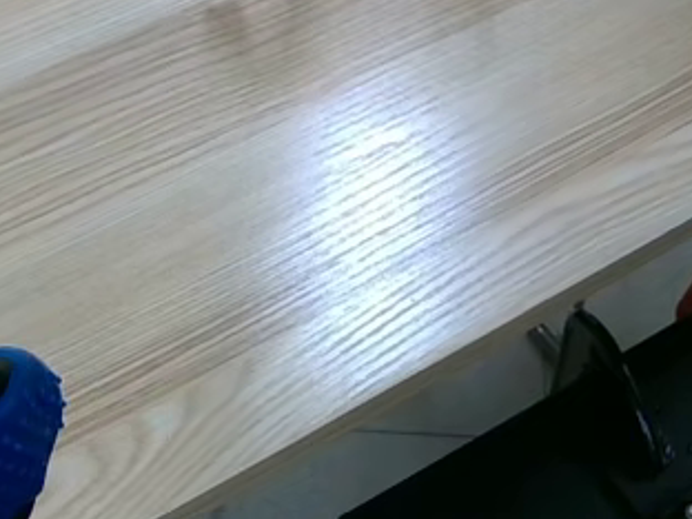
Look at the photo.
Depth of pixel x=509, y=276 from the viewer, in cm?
About 30.6cm
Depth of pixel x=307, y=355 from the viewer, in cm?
About 29.0cm
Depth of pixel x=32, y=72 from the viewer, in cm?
About 37.0cm
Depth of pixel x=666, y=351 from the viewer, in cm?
About 53.8cm
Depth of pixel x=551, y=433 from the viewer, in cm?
About 50.9cm
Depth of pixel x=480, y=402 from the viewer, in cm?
About 107.3cm
